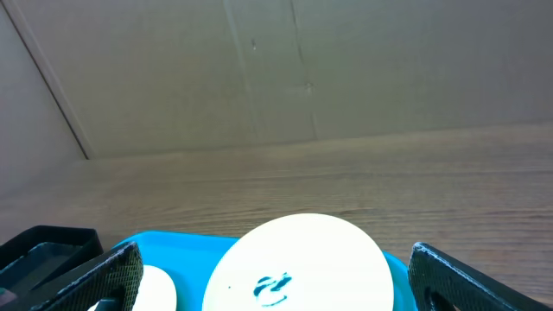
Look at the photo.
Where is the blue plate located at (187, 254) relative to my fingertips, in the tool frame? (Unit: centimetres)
12.5 cm left / 22.2 cm down / 22.8 cm forward
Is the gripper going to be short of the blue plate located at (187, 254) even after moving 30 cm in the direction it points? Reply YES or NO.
NO
